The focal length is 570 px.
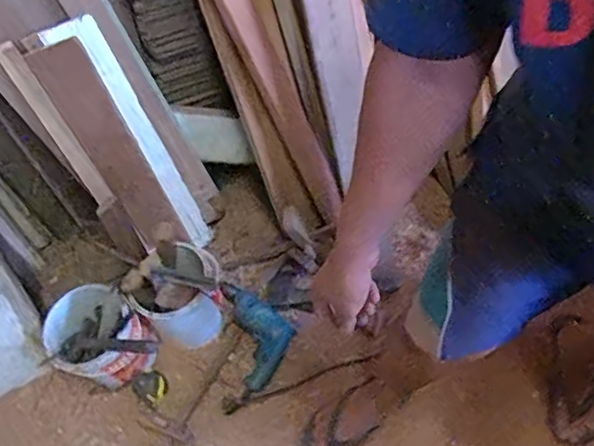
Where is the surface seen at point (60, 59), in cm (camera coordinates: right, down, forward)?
(-42.1, -29.0, 101.2)

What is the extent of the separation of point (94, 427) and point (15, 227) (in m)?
0.531

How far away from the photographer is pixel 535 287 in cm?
67.3

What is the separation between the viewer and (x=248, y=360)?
128.8 cm

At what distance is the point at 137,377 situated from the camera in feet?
4.196

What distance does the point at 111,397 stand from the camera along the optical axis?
4.258 feet

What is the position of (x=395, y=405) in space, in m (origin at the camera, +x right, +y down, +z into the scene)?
(0.210, 0.390, 1.218)

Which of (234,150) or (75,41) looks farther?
(234,150)

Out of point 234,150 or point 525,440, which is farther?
point 234,150

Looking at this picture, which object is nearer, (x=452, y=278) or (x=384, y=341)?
(x=452, y=278)

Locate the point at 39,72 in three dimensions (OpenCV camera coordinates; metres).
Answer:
(-0.453, -0.265, 1.002)

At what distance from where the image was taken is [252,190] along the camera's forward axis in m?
1.497

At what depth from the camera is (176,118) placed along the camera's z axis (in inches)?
52.87

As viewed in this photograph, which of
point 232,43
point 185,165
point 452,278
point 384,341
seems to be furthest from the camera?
point 185,165

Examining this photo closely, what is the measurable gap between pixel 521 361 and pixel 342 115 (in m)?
0.653

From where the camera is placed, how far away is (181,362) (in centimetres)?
130.4

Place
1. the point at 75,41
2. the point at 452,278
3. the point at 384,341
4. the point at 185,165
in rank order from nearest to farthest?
the point at 452,278, the point at 75,41, the point at 384,341, the point at 185,165

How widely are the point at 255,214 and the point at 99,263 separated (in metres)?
0.435

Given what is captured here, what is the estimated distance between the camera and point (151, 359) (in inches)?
50.16

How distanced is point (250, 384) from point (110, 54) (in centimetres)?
74.0

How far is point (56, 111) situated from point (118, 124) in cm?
12.1

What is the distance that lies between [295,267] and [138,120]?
1.654 ft

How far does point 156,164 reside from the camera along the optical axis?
1239 mm
